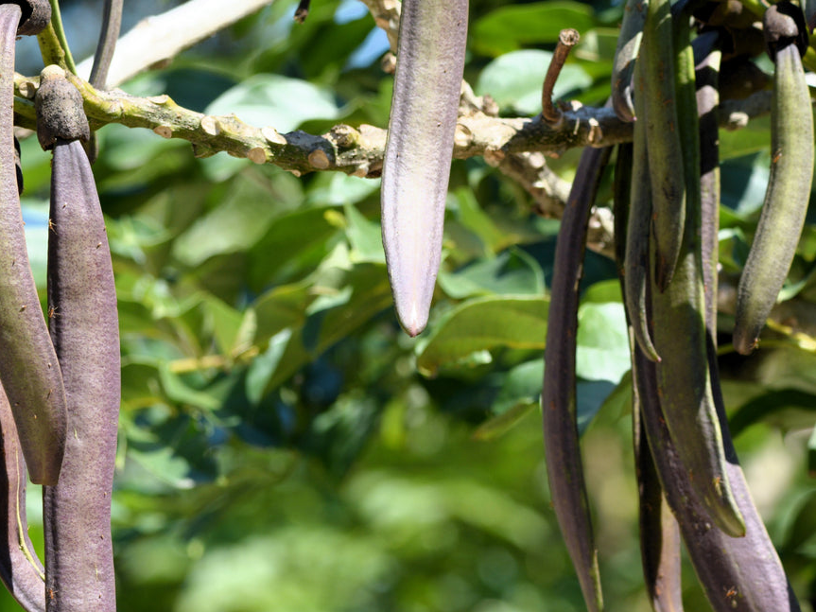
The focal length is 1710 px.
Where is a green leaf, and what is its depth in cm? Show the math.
Position in the image: (484, 332)
Edges: (417, 358), (546, 309)
Size in pixels = √((546 - 417)² + (358 - 309)²) = 138 px
Physical size ≈ 5.4 cm
Depth = focal length × physical size / size in pixels = 1710 × 5.4 / 138 = 66.9 cm
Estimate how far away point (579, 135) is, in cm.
44.9
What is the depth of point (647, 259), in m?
0.42
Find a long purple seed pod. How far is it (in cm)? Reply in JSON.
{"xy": [86, 439], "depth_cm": 36.4}
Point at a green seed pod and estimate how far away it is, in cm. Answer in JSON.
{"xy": [564, 391], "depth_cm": 45.4}
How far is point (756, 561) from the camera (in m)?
0.42
